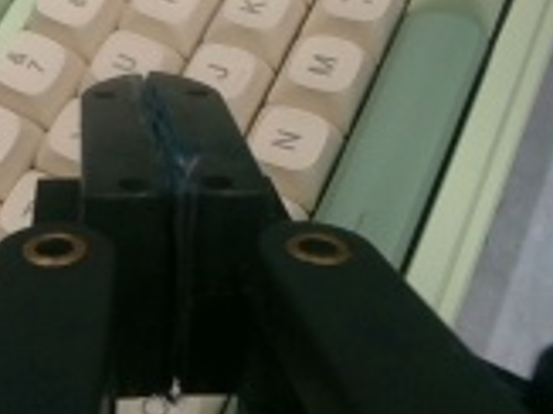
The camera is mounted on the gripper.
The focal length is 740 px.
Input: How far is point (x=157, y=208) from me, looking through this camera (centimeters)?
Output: Around 8.5 cm
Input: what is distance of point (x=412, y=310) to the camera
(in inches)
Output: Around 2.9 in
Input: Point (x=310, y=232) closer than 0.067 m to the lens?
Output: No
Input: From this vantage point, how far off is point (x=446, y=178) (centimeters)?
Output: Around 15.2 cm
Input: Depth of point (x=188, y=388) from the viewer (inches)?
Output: Around 3.6 in
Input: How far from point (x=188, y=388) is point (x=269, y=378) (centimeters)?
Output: Around 1.3 cm
